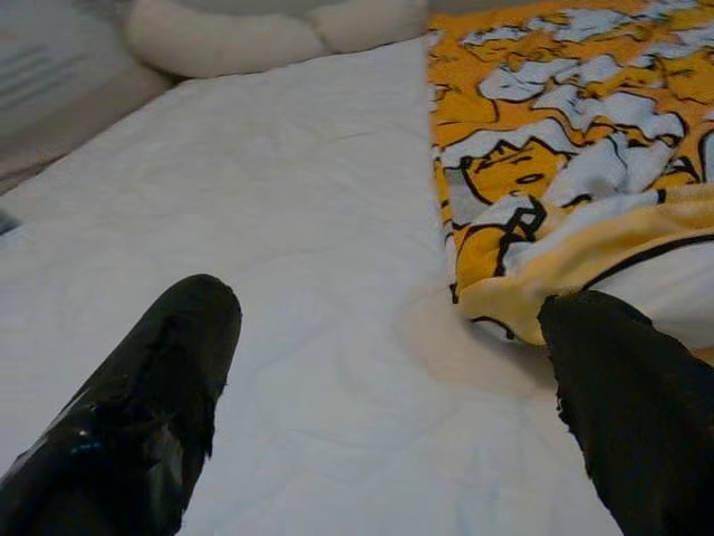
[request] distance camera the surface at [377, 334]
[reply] The surface at [377, 334] lies at roughly 35.2 cm from the camera.
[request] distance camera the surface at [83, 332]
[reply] The surface at [83, 332] lies at roughly 42.9 cm from the camera.
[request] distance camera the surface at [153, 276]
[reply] The surface at [153, 276] lies at roughly 48.3 cm from the camera.
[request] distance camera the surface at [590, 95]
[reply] The surface at [590, 95] lies at roughly 57.5 cm from the camera.
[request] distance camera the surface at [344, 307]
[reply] The surface at [344, 307] lies at roughly 38.3 cm from the camera.
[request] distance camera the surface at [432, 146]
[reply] The surface at [432, 146] lies at roughly 57.4 cm from the camera.
